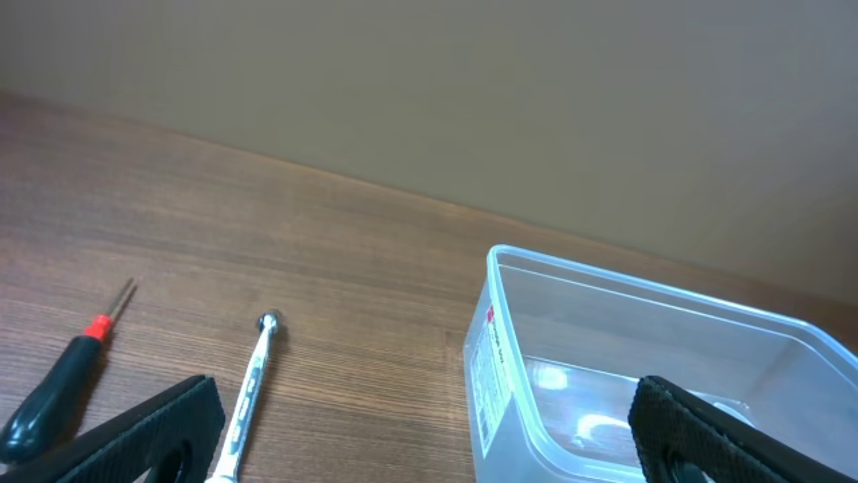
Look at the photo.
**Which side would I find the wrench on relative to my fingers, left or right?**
Left

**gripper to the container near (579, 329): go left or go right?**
Right

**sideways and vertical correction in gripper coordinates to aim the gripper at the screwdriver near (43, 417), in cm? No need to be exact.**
19 cm left, then 10 cm down

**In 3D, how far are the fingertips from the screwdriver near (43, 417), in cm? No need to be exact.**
Approximately 24 cm

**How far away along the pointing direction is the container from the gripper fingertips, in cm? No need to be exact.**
Approximately 23 cm

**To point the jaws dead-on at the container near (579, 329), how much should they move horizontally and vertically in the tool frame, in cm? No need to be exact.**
13 cm right, then 16 cm down

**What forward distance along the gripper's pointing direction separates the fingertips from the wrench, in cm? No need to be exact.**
Approximately 13 cm

